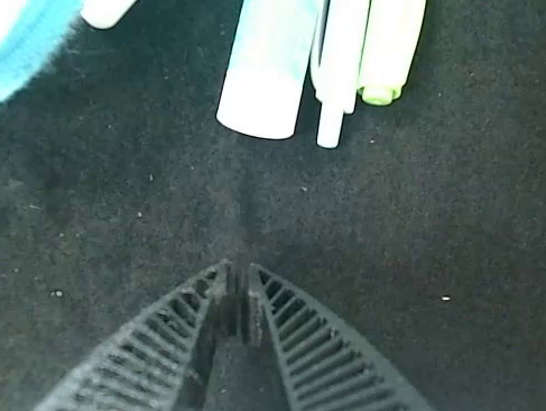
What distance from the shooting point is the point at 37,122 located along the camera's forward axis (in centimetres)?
15.1

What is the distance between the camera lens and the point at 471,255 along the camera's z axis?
0.460 ft

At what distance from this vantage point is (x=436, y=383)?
13.0 centimetres

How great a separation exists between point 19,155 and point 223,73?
0.063 m

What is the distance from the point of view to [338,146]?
147 millimetres

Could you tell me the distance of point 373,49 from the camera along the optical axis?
138 millimetres

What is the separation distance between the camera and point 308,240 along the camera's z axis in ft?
0.473

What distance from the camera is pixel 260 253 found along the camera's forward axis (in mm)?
142

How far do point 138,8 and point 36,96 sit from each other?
4.0 centimetres

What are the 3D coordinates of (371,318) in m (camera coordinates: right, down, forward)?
(0.026, 0.030, 0.134)

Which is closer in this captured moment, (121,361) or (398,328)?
(121,361)

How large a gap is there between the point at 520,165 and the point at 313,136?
0.059 metres

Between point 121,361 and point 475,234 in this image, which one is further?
point 475,234

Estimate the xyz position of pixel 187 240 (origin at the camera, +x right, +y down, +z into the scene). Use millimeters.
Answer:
(-24, 10, 141)

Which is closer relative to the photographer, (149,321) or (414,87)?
(149,321)

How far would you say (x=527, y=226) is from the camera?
0.455 ft

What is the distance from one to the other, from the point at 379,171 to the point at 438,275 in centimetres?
3.4

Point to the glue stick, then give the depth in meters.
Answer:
(275, 47), 0.133 meters
